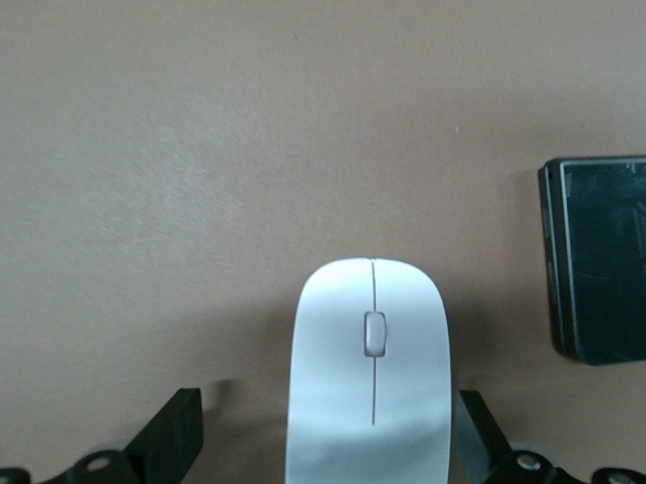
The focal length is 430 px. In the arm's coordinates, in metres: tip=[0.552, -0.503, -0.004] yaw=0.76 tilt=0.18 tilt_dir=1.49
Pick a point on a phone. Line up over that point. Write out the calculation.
Phone: at (628, 258)
Going straight down, the gripper lands at: (330, 400)
Offset right in the picture: about 0.116 m
Offset up in the picture: about 0.052 m
Picture right, in the arm's axes = (cos(yaw), sin(yaw)) = (cos(0.76), sin(0.76)) = (0.725, 0.689)
Picture up, in the arm's axes = (-sin(yaw), cos(yaw)) = (-0.689, 0.725)
Move = offset right * picture right + offset up * picture up = 0.116 * (0.725, 0.689) + 0.052 * (-0.689, 0.725) = (0.048, 0.118) m
Target = tip + move = (0.552, -0.503) + (0.048, 0.118) = (0.600, -0.385) m
Length of the move = sqrt(0.048^2 + 0.118^2) = 0.127 m
Lined up already (within 0.02 m)? 0.127 >= 0.02, so no
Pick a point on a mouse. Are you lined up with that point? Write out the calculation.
Mouse: at (373, 393)
Going straight down, the gripper lands at: (330, 400)
Offset right in the picture: about 0.013 m
Offset up in the picture: about 0.010 m
Picture right, in the arm's axes = (cos(yaw), sin(yaw)) = (cos(0.76), sin(0.76)) = (0.725, 0.689)
Picture up, in the arm's axes = (-sin(yaw), cos(yaw)) = (-0.689, 0.725)
Move = offset right * picture right + offset up * picture up = 0.013 * (0.725, 0.689) + 0.010 * (-0.689, 0.725) = (0.003, 0.016) m
Target = tip + move = (0.552, -0.503) + (0.003, 0.016) = (0.555, -0.487) m
Length of the move = sqrt(0.003^2 + 0.016^2) = 0.016 m
Lined up (within 0.02 m)? 0.016 < 0.02, so yes
